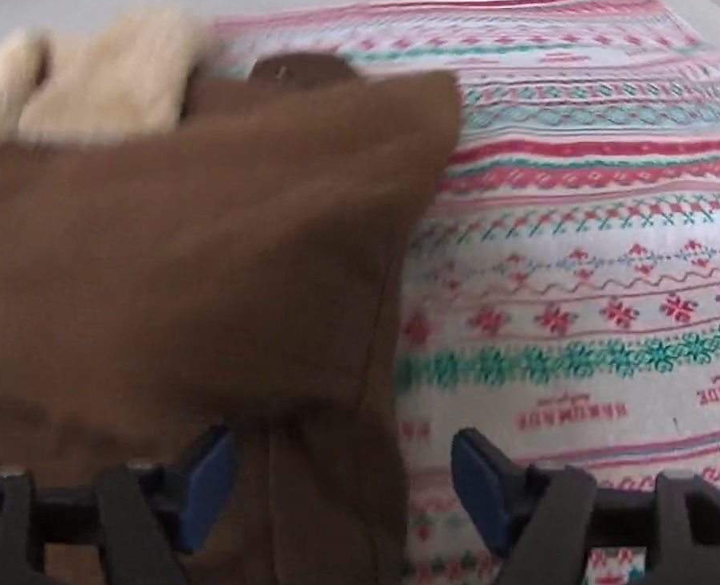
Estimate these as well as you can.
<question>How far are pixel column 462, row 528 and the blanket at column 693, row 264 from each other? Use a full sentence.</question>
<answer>From pixel column 462, row 528 to the blanket at column 693, row 264 it is 16.2 cm.</answer>
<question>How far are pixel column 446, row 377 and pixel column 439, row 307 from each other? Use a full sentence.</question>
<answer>From pixel column 446, row 377 to pixel column 439, row 307 it is 3.4 cm.</answer>
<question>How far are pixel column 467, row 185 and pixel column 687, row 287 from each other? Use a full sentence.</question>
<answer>From pixel column 467, row 185 to pixel column 687, row 287 it is 11.8 cm.</answer>
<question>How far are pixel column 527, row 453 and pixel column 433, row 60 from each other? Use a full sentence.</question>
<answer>From pixel column 527, row 453 to pixel column 433, row 60 it is 32.1 cm.</answer>
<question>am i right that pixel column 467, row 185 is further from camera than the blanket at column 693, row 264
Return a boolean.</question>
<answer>True</answer>
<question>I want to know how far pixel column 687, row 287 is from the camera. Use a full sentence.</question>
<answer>Along the camera's viewing axis, pixel column 687, row 287 is 22.4 cm out.</answer>
